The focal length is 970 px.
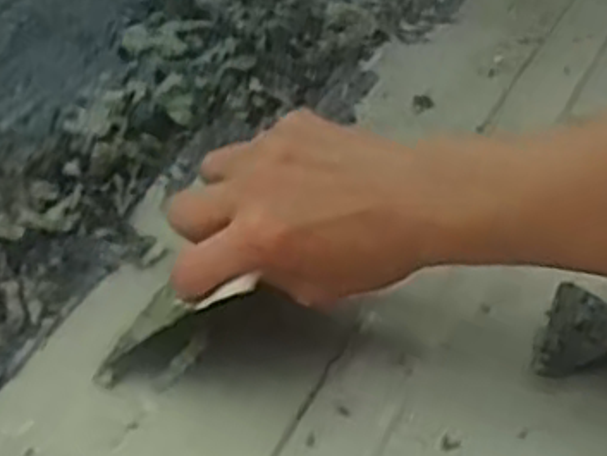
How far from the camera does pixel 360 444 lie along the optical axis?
1.425ft

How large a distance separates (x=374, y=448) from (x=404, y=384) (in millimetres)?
37

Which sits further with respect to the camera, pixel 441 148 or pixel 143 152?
pixel 143 152

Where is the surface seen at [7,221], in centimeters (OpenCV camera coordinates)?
(-16.0, -0.4, 55.2)

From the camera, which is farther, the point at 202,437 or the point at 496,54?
the point at 496,54

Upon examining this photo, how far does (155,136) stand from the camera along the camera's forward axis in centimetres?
64.0

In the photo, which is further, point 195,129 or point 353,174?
point 195,129

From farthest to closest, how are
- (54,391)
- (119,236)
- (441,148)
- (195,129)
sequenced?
(195,129) > (119,236) > (54,391) > (441,148)

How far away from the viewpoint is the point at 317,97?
659mm

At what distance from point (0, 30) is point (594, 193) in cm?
59.1

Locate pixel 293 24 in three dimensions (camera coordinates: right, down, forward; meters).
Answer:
(-0.007, -0.145, 0.697)

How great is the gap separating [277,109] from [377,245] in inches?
8.84

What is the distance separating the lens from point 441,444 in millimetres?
429

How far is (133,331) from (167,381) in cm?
3.5

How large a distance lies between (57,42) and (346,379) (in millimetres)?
446

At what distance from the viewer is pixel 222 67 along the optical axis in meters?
0.666

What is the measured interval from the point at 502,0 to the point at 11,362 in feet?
1.540

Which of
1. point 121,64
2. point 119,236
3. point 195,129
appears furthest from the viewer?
point 121,64

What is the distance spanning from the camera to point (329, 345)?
491mm

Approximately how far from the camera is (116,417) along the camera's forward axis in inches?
19.03

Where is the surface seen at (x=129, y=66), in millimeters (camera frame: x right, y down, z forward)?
(-124, -117, 719)

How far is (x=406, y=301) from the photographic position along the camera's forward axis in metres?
0.498

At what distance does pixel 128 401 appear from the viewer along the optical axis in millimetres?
489
